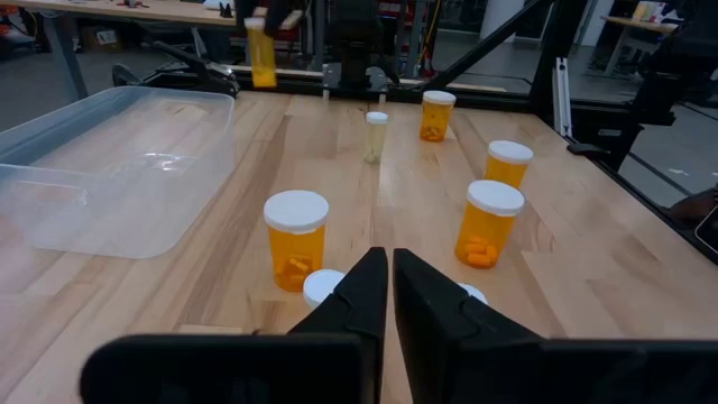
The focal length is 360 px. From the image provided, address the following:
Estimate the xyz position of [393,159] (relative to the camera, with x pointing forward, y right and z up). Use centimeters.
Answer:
(51.0, 4.4, 6.4)

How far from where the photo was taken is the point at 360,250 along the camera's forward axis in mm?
336

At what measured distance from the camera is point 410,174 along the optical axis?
1.563 feet

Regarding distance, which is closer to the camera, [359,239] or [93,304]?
[93,304]

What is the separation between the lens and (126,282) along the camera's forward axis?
0.278 m

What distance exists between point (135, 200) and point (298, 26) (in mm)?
248

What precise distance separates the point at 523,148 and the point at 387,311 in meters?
0.228

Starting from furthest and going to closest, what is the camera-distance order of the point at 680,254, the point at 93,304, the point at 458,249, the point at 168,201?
the point at 680,254 > the point at 458,249 > the point at 168,201 > the point at 93,304

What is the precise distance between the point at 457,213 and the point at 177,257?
11.12 inches

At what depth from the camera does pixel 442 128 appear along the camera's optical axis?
0.564 m

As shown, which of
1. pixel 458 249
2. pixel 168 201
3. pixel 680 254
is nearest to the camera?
pixel 168 201

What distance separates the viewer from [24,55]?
4.026 metres

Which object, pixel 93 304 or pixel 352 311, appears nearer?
pixel 352 311

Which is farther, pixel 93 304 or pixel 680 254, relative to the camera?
pixel 680 254

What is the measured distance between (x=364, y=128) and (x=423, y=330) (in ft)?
1.812

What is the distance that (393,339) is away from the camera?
0.849 feet

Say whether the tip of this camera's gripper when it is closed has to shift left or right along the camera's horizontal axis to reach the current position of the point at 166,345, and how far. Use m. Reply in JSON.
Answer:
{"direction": "left", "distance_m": 0.029}

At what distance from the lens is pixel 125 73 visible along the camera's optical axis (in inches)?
25.42

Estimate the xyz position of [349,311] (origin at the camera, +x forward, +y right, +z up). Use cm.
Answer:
(6.7, -0.2, -1.9)

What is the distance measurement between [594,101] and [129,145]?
0.834 metres

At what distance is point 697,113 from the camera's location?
3758mm

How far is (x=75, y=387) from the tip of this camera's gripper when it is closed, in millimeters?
219

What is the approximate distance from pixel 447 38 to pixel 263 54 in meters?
4.757

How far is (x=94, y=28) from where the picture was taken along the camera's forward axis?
4.078 m

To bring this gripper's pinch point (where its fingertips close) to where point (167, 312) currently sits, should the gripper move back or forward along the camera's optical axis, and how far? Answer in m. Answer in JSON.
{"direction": "forward", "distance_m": 0.149}

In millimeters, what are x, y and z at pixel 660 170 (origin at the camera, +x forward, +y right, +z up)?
(2484, 2067, 249)

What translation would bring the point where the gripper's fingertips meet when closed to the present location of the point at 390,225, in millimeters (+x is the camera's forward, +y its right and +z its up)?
(266, 20, -1)
